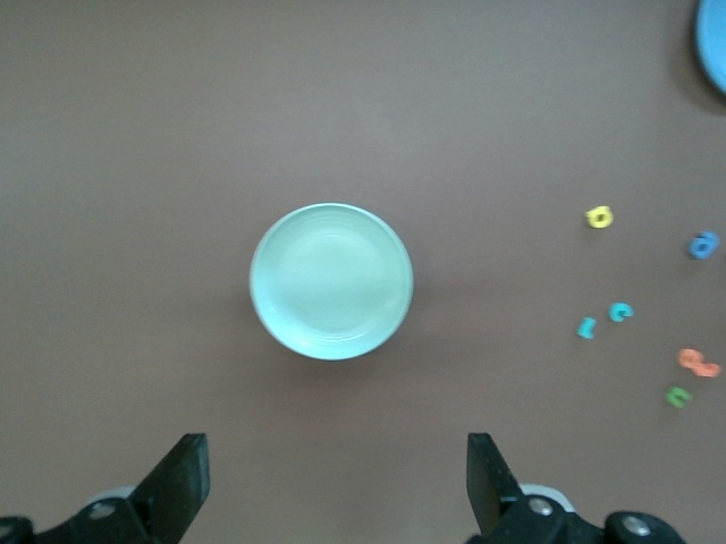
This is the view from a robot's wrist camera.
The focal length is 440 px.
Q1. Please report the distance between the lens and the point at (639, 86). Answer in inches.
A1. I'd estimate 21.1 inches.

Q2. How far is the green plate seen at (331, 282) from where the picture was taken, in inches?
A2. It's 22.3 inches away.

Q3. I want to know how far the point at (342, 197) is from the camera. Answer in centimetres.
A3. Around 55.3 centimetres.

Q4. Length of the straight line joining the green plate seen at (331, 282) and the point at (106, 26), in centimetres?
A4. Estimated: 40.5 centimetres.

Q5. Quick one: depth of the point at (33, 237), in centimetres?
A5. About 55.6 centimetres.

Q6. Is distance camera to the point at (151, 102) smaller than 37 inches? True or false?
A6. true

